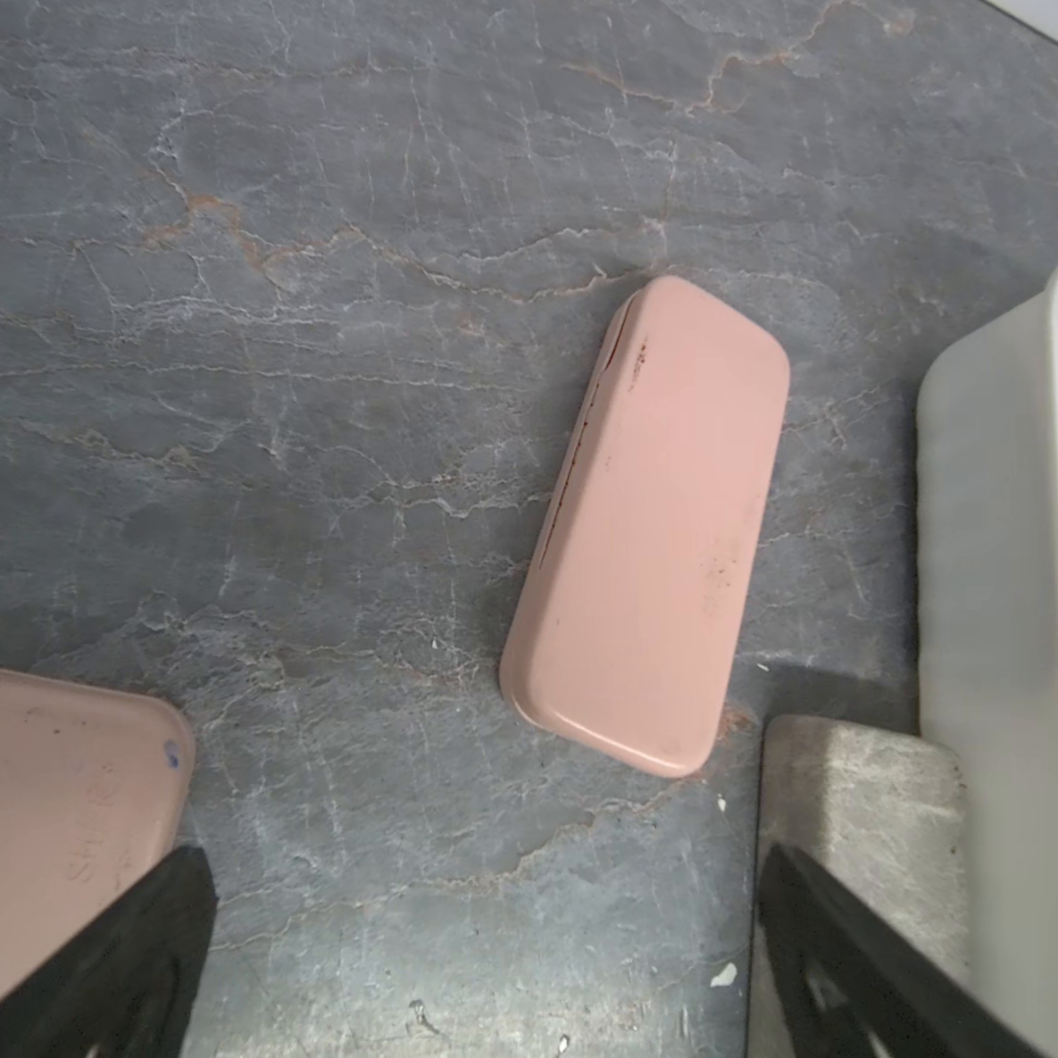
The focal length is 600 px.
If you use the white bin at [1004, 631] as a reference, is the pink case at [617, 658] on the left or the right in the photo?

left

Considering the gripper fingers open to 0.16 meters, is the pink case at [617, 658] too wide to fit between them? (yes/no)

no

